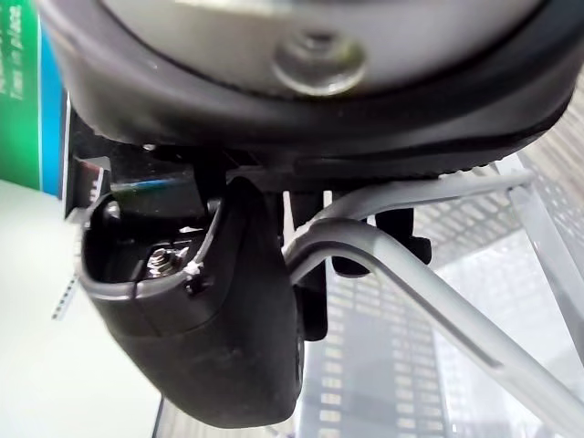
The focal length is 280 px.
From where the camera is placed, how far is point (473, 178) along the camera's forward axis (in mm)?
135

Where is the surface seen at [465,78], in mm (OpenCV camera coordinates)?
(30, -26, 48)

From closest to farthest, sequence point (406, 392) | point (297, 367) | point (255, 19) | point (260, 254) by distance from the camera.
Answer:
point (255, 19) → point (260, 254) → point (297, 367) → point (406, 392)

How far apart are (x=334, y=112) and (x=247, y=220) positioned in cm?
2.9

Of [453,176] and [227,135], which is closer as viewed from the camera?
[227,135]

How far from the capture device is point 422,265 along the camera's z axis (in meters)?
0.08

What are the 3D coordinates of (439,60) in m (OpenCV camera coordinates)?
(0.023, -0.027, 0.046)

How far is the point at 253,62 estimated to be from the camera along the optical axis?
4.4 centimetres

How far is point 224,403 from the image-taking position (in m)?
0.07

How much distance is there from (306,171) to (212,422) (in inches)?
2.83

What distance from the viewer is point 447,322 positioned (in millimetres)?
80

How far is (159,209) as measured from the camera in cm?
5.7

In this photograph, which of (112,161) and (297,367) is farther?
(297,367)

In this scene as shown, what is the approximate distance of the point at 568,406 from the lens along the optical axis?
78mm

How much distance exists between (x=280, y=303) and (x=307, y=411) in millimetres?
227

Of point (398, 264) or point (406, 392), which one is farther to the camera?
point (406, 392)

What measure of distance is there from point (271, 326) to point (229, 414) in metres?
0.03

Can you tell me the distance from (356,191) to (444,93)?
45 millimetres

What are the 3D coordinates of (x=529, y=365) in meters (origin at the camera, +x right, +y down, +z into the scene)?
(0.068, 0.042, 0.080)

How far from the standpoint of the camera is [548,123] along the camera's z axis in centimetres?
6.2

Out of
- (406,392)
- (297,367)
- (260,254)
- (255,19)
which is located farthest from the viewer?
(406,392)

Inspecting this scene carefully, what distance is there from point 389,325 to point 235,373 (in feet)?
1.00

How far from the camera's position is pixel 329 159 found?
0.06m
